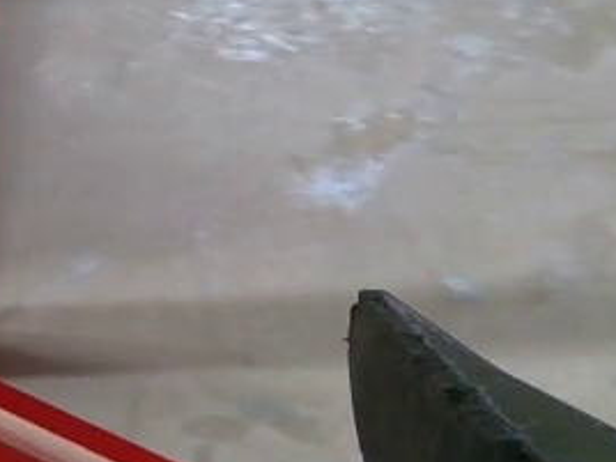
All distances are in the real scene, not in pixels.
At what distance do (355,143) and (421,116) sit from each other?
1.7cm

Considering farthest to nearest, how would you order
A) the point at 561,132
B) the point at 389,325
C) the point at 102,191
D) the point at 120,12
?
the point at 561,132, the point at 102,191, the point at 120,12, the point at 389,325

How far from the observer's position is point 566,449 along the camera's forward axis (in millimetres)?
93

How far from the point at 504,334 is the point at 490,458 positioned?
0.189 metres

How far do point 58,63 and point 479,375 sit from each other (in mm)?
125

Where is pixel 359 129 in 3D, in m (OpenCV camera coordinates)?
(0.011, -0.024, 0.232)

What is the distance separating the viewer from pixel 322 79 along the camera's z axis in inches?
8.74

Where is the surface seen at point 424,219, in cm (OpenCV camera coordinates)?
(2.8, -0.3, 25.1)

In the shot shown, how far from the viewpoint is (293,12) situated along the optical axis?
21.2cm

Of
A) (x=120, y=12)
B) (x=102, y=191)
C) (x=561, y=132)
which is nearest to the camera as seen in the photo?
(x=120, y=12)

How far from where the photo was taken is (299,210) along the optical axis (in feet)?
0.785

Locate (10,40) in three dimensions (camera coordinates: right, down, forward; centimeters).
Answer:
(-6.2, -3.9, 19.6)

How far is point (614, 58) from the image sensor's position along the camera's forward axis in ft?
0.790

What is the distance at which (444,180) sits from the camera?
0.246 m

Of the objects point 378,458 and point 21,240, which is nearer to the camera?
point 378,458

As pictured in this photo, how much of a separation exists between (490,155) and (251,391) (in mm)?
87

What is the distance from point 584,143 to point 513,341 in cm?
6.0

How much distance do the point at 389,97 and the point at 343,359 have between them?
0.076m

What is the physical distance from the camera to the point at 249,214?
23.6 centimetres

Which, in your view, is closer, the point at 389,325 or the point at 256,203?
the point at 389,325

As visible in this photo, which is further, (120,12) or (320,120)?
(320,120)

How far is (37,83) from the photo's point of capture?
204mm

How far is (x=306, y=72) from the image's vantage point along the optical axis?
220 mm
